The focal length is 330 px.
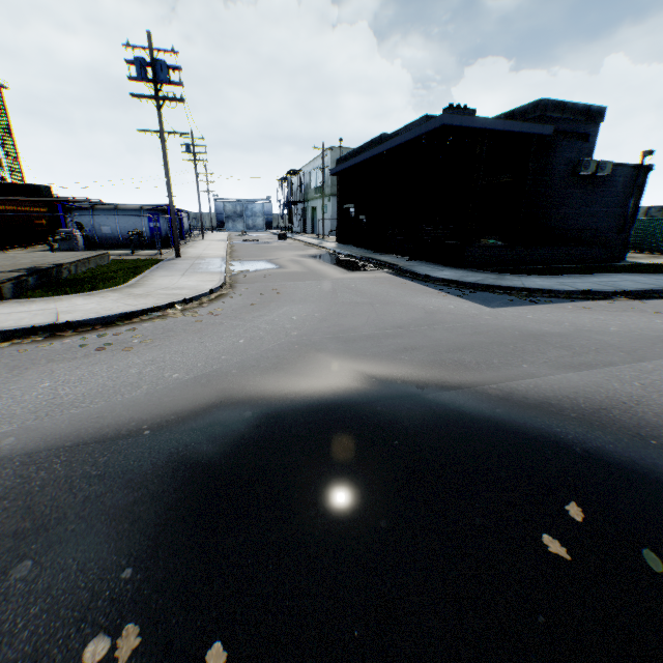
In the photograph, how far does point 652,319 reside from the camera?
26.1 ft

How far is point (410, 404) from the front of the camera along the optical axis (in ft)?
13.6

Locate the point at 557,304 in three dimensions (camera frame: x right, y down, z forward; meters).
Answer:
(6.41, -0.78, 9.38)

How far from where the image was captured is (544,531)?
8.07 ft

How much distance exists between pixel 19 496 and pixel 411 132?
1723cm

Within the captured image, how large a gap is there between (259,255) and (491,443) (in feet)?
66.3

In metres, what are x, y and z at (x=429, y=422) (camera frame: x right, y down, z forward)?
(1.12, 1.04, 3.79)

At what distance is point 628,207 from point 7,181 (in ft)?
312

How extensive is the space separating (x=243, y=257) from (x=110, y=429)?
58.7 ft

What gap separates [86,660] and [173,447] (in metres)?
1.74

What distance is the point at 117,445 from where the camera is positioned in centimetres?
335

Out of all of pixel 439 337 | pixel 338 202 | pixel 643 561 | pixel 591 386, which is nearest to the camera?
pixel 643 561

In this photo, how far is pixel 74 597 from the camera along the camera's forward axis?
6.58ft

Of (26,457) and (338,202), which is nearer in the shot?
(26,457)

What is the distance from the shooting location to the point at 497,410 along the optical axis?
4.04 m

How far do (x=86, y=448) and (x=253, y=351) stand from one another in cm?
281

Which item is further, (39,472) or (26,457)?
(26,457)

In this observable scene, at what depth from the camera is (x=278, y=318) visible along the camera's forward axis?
774cm

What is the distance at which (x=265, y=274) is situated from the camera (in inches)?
557

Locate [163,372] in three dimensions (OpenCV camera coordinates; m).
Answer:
(-2.52, 0.61, 4.96)

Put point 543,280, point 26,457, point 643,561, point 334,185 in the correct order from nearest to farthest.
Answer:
point 643,561 → point 26,457 → point 543,280 → point 334,185

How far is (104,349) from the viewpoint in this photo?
5777 millimetres

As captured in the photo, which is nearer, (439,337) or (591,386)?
(591,386)
